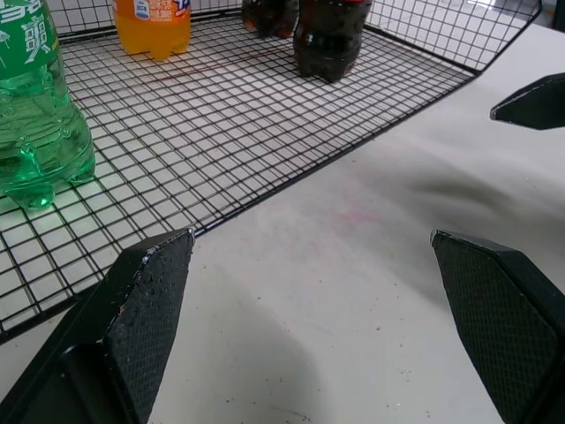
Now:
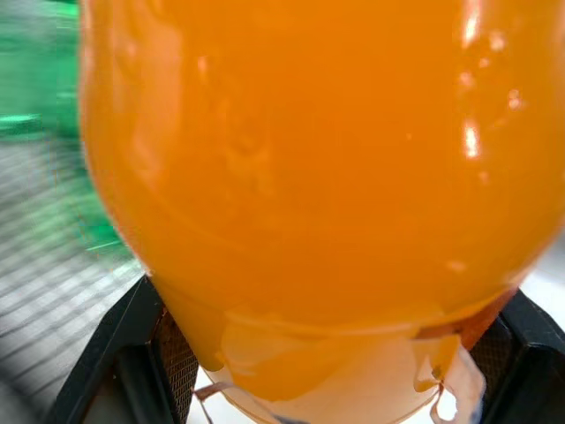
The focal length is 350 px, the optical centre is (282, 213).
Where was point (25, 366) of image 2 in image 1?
out of view
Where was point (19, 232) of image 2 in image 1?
out of view
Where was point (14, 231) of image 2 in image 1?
out of view
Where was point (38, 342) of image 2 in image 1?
out of view
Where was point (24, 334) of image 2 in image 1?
out of view
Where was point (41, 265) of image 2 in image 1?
out of view
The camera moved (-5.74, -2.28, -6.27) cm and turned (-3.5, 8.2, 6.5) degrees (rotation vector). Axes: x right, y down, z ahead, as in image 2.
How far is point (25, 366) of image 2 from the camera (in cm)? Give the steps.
Same point in image 1: out of view, so can't triangulate
Depth by eye ≈ 17.5 cm
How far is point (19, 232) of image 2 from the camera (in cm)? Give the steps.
Same point in image 1: out of view, so can't triangulate
Depth by eye ≈ 22.6 cm
